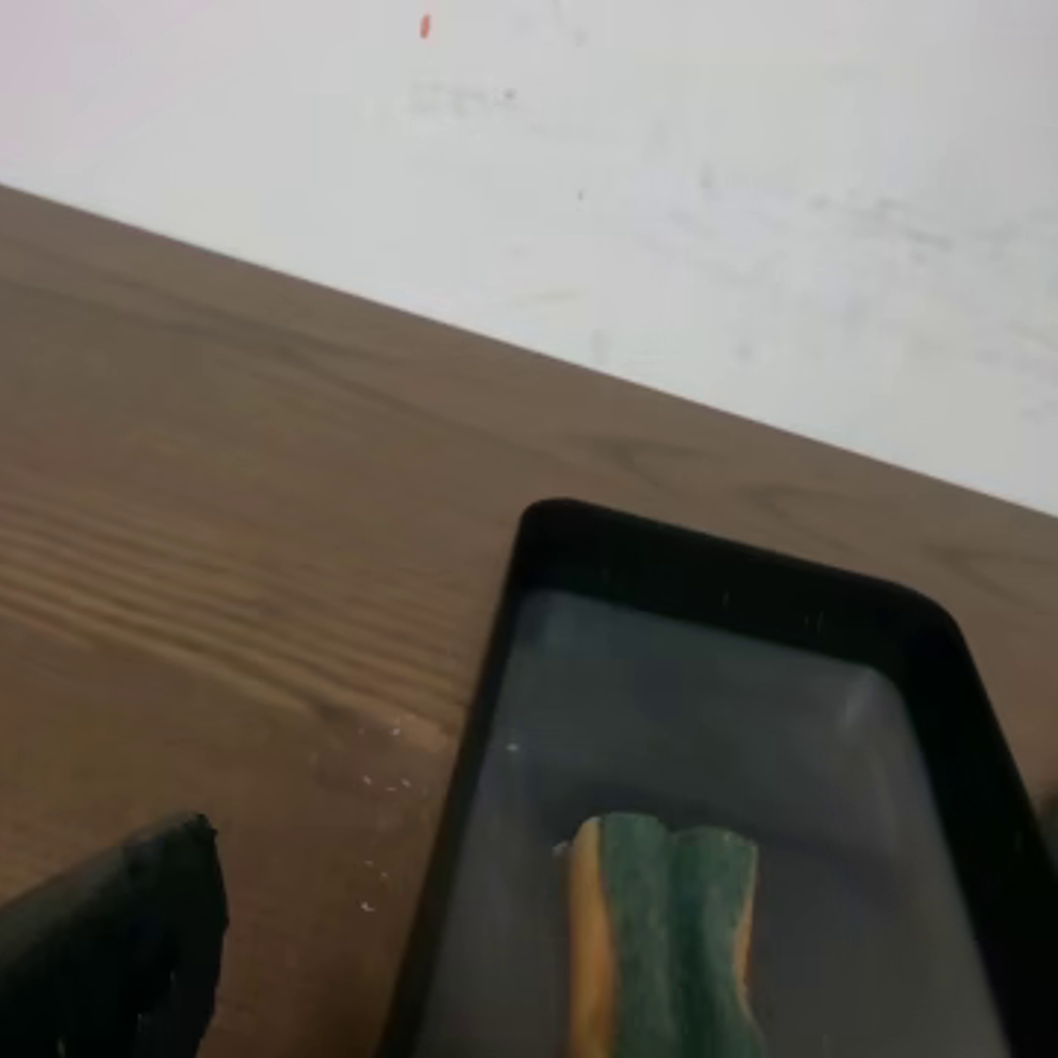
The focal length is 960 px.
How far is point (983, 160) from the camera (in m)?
0.523
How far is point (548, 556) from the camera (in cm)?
40.2
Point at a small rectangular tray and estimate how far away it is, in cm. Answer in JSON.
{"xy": [730, 689], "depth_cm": 38.7}
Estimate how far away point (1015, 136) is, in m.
0.515
